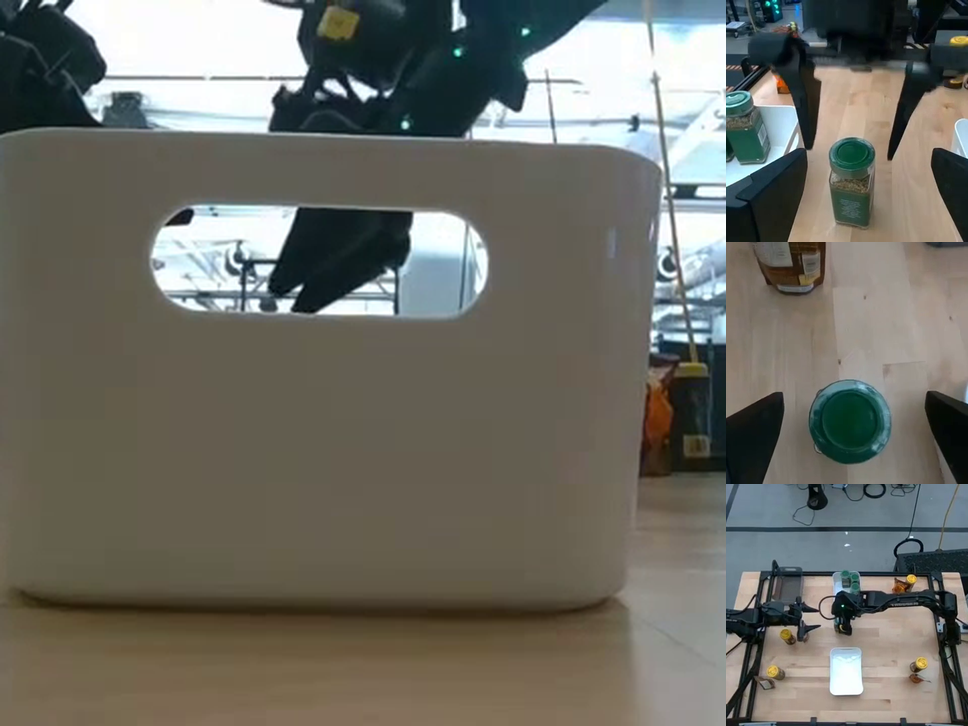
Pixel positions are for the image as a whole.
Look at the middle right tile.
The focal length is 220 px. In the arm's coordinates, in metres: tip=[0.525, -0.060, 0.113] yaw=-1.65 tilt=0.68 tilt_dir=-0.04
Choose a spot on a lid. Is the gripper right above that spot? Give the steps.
Lid: pixel (849, 420)
Spot straight below the gripper: (854, 403)
Error right in the image ≈ -0.002 m
Error up in the image ≈ -0.009 m
Image right, in the arm's axes = (cos(yaw), sin(yaw)) = (cos(-1.65), sin(-1.65)) = (-0.079, -0.997)
Image up, in the arm's axes = (-sin(yaw), cos(yaw)) = (0.997, -0.079)
Move = error right × image right + error up × image up = -0.002 × (-0.079, -0.997) + (-0.009) × (0.997, -0.079) = (-0.009, 0.003) m
Target = tip + move = (0.525, -0.060) + (-0.009, 0.003) = (0.516, -0.057) m
Length of the move = √((-0.009)² + 0.003²) = 0.009 m
Lined up (within 0.02 m)? 0.009 < 0.02, so yes
